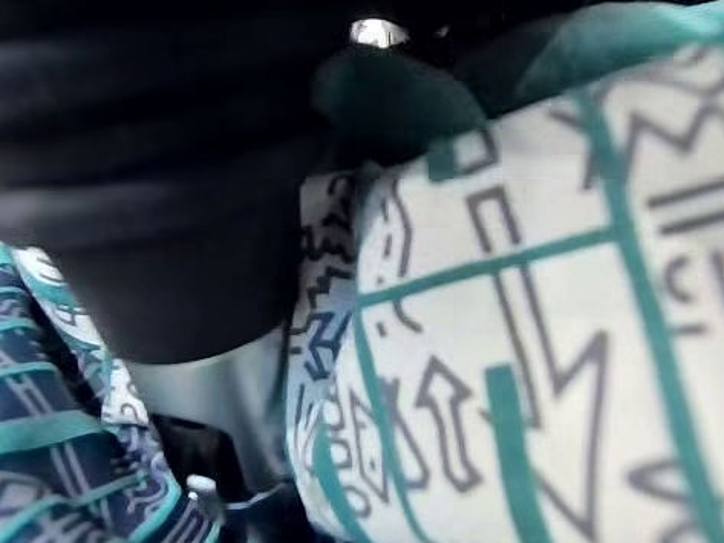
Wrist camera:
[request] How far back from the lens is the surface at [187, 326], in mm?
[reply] 66 millimeters.
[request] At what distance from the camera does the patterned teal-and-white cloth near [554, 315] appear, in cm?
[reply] 5.1 centimeters.
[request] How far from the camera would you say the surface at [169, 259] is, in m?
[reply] 0.061 meters.
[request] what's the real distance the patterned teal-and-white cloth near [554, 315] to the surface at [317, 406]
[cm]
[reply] 3.5 centimeters.
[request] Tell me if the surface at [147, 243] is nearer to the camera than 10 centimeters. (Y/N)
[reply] Y.
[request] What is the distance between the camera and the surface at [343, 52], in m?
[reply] 0.065 meters.
